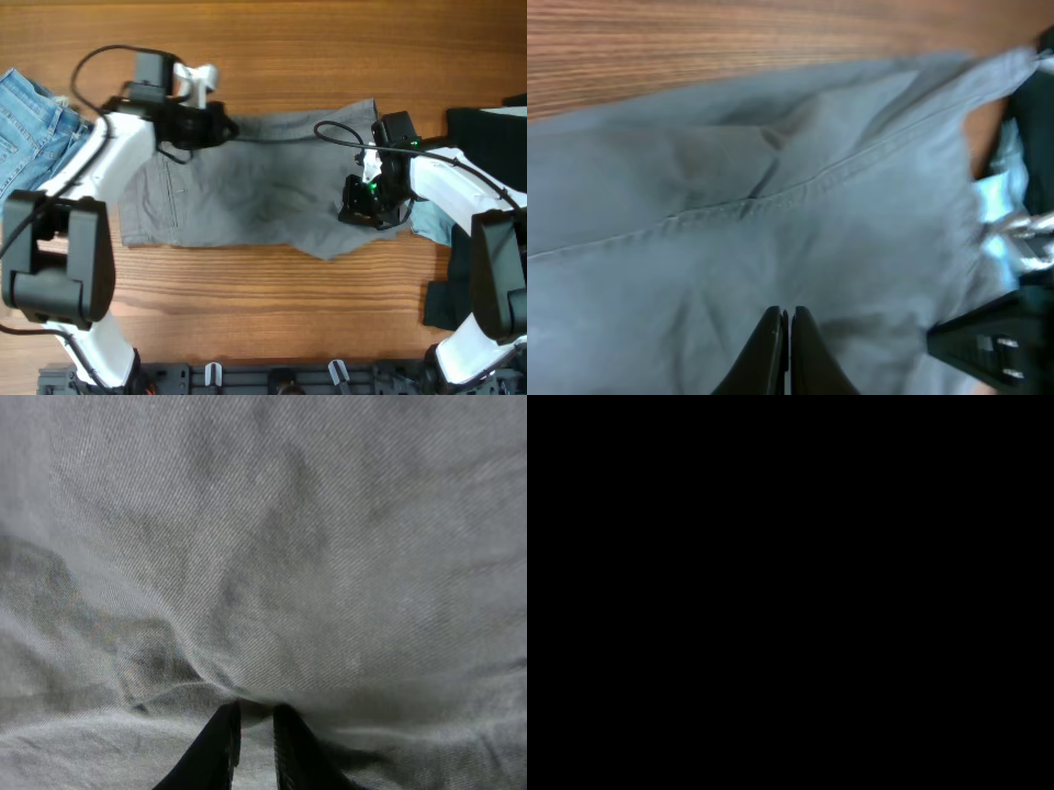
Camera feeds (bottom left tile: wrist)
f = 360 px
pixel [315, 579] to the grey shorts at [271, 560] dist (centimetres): 1.0
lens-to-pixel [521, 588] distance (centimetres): 6.3
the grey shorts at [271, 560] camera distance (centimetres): 7.4
